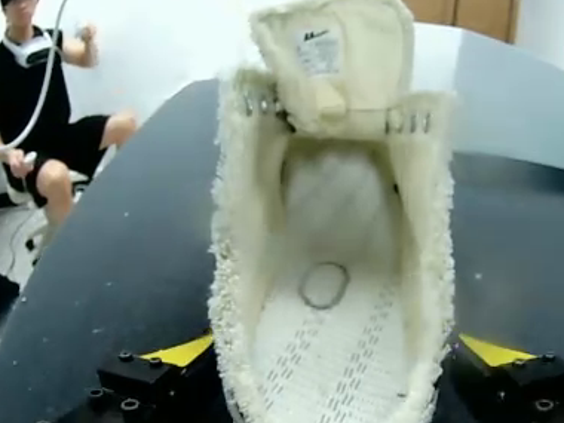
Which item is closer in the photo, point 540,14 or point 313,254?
point 313,254

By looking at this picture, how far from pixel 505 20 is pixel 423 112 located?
1680mm

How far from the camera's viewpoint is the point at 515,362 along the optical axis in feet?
0.197

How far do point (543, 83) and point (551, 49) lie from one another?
129.3 cm

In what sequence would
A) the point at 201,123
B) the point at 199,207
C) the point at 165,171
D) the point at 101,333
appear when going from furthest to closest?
the point at 201,123, the point at 165,171, the point at 199,207, the point at 101,333

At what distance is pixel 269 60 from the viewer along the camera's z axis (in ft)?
0.456

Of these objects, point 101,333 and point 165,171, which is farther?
point 165,171

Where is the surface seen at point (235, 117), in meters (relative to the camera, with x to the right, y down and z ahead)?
(-0.018, -0.034, 0.111)

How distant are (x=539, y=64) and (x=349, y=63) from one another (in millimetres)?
278

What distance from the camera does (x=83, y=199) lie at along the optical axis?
9.20 inches

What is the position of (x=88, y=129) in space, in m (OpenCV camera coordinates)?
(-0.792, -0.330, 1.062)

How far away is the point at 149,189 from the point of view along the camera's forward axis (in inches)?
9.51

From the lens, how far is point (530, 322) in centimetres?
12.5

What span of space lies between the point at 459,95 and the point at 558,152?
0.650 ft

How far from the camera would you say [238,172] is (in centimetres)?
11.0

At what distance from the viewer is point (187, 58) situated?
1362 millimetres

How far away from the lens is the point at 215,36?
1.308m

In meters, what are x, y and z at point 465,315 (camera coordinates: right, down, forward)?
(0.093, 0.054, 0.135)

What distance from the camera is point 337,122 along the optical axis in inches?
7.45

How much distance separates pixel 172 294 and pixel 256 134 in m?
0.090

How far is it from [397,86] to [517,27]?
1705 millimetres

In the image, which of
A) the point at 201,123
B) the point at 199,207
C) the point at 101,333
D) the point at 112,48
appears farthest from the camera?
the point at 112,48

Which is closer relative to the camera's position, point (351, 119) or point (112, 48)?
point (351, 119)
